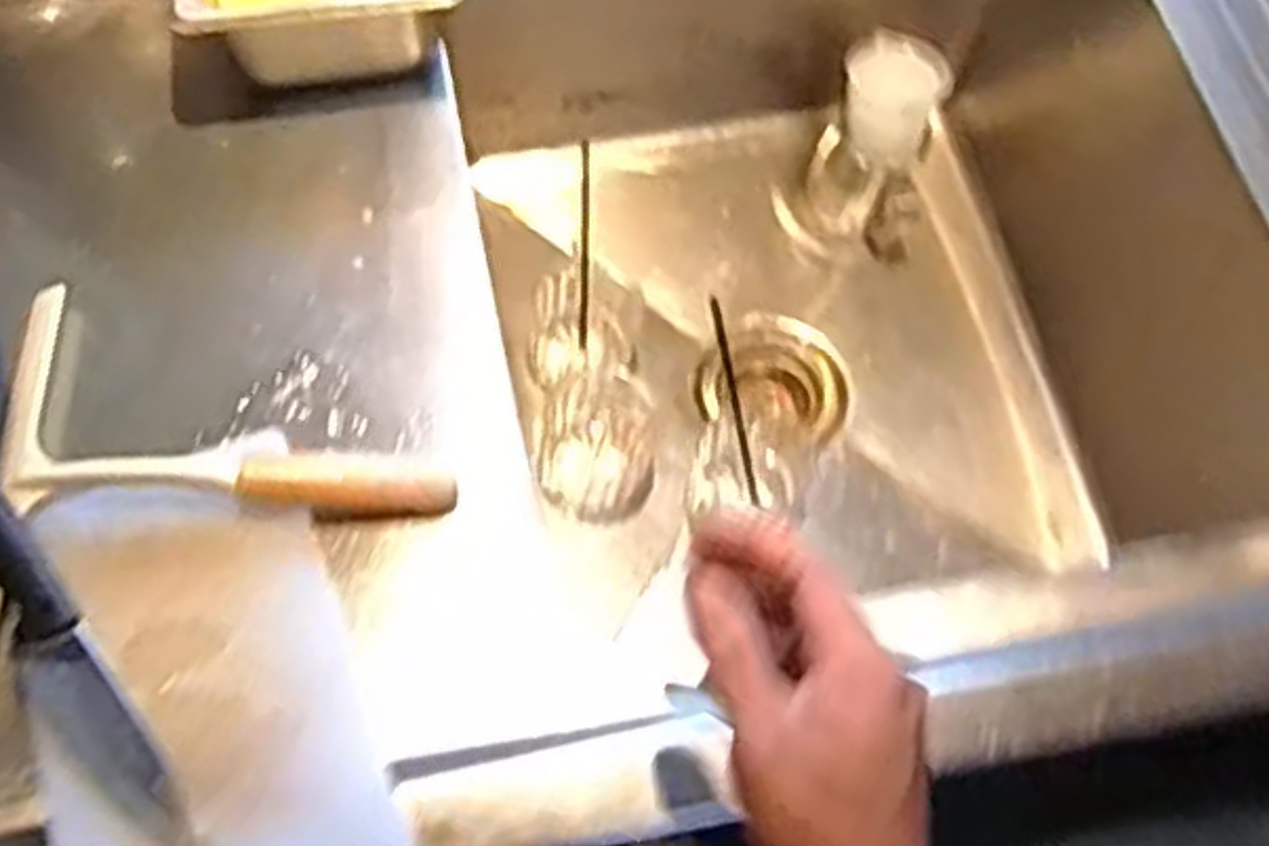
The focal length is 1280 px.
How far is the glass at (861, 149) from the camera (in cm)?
102.1
